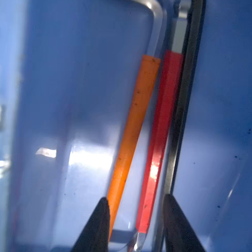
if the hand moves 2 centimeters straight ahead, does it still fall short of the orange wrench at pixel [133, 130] Yes.
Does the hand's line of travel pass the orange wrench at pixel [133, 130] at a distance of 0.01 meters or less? No.
